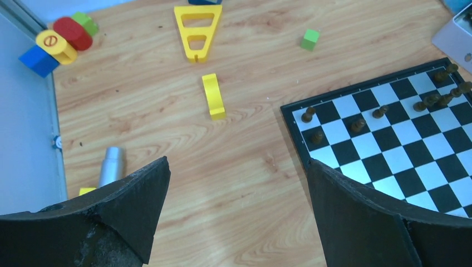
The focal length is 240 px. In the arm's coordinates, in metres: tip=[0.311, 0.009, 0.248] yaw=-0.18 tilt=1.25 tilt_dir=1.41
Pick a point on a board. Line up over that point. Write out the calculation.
Board: pixel (407, 155)
Going straight down, the gripper lands at: (246, 201)
Gap right in the image ≈ 0.247 m
Gap up in the image ≈ 0.066 m
Image right, in the arm's axes = (cos(yaw), sin(yaw)) = (cos(-0.18), sin(-0.18)) = (0.984, -0.179)
Image up, in the arm's axes = (-sin(yaw), cos(yaw)) = (0.179, 0.984)
Move = gap right × image right + gap up × image up = 0.247 × (0.984, -0.179) + 0.066 × (0.179, 0.984) = (0.255, 0.021) m
Goal = tip + move = (0.311, 0.009) + (0.255, 0.021) = (0.566, 0.030) m
Distance to move = √(0.255² + 0.021²) = 0.256 m
Lined up already (within 0.02 m)? 0.256 ≥ 0.02, so no
